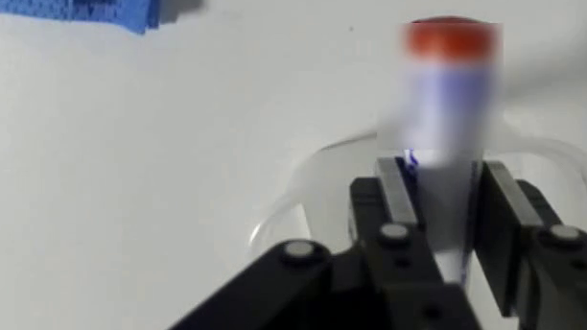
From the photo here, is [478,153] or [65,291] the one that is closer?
[478,153]

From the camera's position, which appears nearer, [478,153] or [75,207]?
[478,153]

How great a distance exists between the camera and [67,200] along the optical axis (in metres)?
0.264

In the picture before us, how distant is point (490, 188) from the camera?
0.157 meters

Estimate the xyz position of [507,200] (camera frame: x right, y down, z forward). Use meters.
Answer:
(0.044, 0.007, 0.144)

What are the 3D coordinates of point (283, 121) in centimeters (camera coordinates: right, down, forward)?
(-0.3, -1.6, 24.8)

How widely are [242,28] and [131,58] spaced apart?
3.9 cm

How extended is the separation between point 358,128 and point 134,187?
0.085 metres

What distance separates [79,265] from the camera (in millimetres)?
275

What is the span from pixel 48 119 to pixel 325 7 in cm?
10.5

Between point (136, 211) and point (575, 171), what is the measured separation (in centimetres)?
16.2

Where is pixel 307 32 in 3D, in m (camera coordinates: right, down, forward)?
(0.005, -0.045, 0.234)

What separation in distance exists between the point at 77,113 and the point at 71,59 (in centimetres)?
1.9

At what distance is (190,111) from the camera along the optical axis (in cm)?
24.7

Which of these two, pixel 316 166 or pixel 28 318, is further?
pixel 28 318

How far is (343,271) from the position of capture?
128 millimetres

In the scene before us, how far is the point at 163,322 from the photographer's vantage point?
0.285 meters

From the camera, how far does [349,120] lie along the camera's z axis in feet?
0.810

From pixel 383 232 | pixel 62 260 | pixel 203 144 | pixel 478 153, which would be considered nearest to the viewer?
pixel 383 232

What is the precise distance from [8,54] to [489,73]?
0.167m

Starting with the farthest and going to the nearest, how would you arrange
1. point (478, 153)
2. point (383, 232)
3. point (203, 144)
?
point (203, 144), point (478, 153), point (383, 232)

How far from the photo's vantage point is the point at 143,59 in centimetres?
24.0

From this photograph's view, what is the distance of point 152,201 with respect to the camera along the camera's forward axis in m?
0.263
